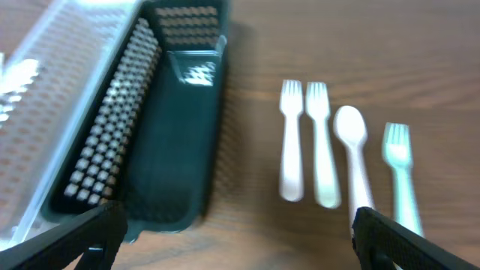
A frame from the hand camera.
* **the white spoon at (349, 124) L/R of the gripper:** right
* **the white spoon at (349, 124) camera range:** 30 centimetres
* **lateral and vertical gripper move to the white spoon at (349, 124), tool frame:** right by 13 centimetres, down by 4 centimetres
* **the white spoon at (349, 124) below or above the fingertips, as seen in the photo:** above
